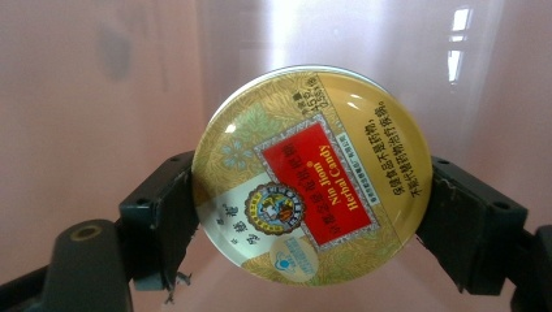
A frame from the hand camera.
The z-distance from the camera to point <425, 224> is 8.7 cm.
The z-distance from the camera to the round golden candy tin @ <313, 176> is 7.9 cm.
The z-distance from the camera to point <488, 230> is 6.5 cm.
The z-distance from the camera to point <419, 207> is 8.1 cm.
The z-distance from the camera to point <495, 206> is 6.5 cm.
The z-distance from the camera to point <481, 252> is 6.7 cm.
